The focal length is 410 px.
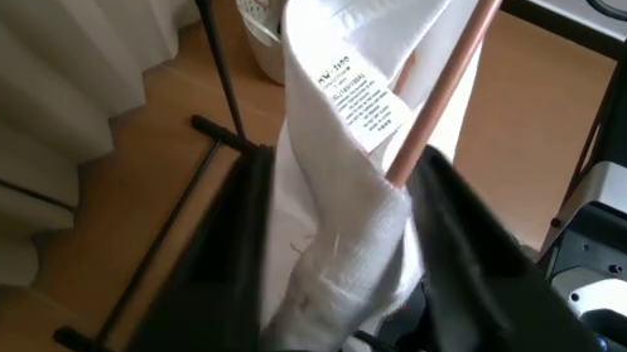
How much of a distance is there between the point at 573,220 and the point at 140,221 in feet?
3.847

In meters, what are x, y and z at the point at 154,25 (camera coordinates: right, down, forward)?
(-0.483, -0.456, 1.223)

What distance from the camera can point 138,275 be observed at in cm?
122.8

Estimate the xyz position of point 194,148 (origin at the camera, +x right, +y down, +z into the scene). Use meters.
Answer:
(-0.397, -0.093, 1.353)

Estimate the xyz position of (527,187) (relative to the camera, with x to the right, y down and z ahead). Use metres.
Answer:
(0.709, 0.037, 1.366)

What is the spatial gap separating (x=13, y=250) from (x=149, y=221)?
0.363m

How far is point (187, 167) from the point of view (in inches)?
52.50

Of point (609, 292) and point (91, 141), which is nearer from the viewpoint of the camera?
point (609, 292)

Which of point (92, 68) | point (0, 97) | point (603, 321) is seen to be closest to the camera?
point (603, 321)

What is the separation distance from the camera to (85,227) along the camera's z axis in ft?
4.155

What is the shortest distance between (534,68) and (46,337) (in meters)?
1.837

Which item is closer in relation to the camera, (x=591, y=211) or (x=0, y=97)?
(x=591, y=211)

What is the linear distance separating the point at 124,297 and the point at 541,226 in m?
1.321

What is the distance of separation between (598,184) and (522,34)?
1311mm

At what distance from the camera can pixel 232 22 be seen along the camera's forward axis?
152.0cm

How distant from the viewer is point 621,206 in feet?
1.430

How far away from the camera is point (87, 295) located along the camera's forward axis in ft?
3.966

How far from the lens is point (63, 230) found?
1260 millimetres

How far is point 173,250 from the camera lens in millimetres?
1249

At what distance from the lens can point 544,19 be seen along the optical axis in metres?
1.522

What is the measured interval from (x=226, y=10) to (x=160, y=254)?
92.3 cm

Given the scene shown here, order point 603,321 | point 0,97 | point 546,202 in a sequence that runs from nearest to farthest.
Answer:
point 603,321, point 0,97, point 546,202

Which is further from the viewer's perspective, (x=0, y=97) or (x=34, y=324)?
(x=34, y=324)
